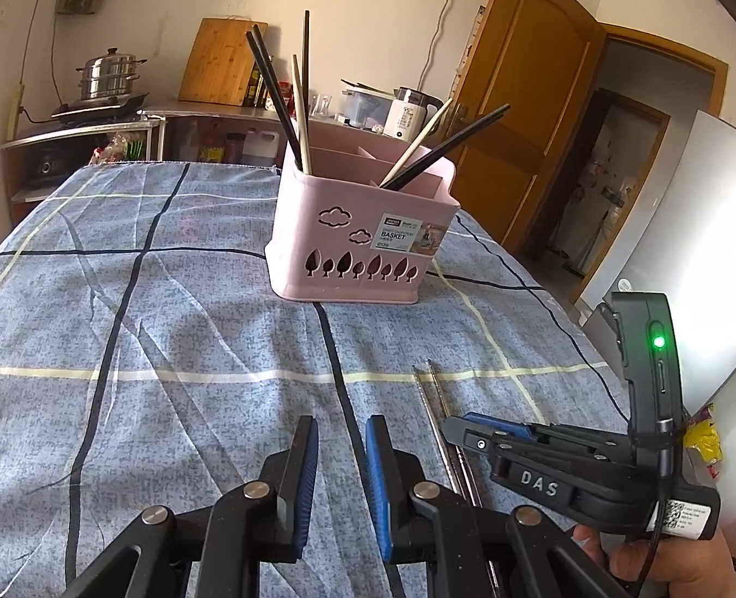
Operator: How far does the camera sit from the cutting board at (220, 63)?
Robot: ~1113 millimeters
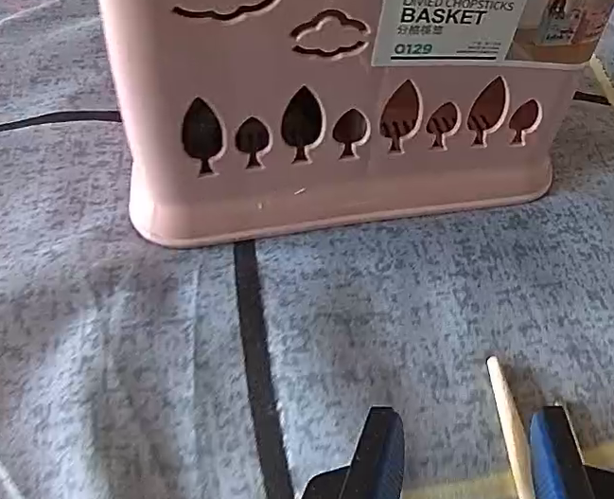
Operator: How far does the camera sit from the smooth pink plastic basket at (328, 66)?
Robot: ~144 millimeters
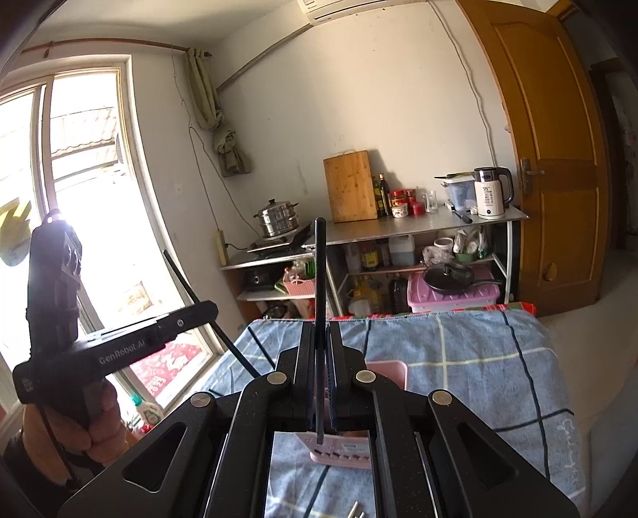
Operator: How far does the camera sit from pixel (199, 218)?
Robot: ~1450 millimeters
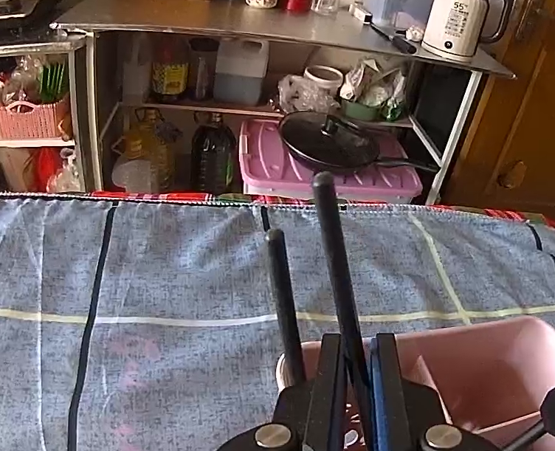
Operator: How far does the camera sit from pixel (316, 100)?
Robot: ~1395 millimeters
